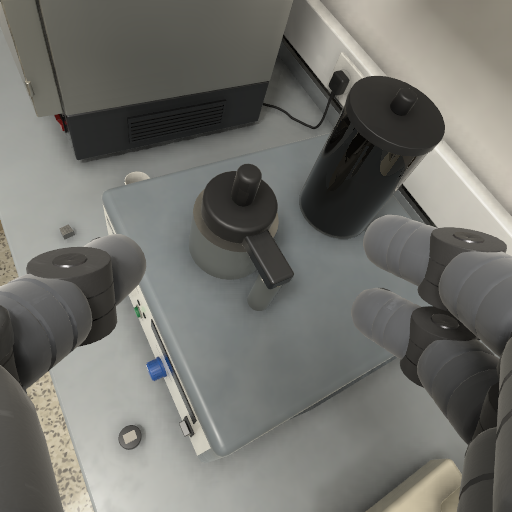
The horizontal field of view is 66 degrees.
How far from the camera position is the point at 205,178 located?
1.840 ft

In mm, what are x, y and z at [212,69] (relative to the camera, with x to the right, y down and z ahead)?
(-79, -337, 714)

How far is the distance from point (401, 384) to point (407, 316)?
0.609 m

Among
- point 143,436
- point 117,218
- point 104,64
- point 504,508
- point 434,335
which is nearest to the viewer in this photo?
point 504,508

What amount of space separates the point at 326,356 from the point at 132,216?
0.298 metres

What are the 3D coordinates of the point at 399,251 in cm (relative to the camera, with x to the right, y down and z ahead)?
(4.8, -0.2, 13.2)

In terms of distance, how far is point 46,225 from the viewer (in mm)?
677

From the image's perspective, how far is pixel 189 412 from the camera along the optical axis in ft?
1.468

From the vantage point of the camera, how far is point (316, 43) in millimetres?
893

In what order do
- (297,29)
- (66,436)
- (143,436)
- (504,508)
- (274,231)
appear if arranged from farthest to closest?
(66,436) > (297,29) > (143,436) > (274,231) > (504,508)

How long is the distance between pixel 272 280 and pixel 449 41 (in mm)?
567

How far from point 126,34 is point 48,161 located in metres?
0.294

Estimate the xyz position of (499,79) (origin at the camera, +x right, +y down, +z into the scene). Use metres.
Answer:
(0.384, -0.279, 0.623)

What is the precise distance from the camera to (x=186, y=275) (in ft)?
1.579

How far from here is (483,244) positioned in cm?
11.7

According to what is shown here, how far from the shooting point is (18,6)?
0.489m

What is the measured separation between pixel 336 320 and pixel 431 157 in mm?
420

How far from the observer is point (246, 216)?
1.379 ft

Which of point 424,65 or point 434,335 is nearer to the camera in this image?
point 434,335

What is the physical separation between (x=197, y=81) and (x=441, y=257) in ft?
2.295

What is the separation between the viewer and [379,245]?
0.138 metres

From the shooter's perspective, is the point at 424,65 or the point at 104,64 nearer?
the point at 104,64

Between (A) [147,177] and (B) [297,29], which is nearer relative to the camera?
(A) [147,177]
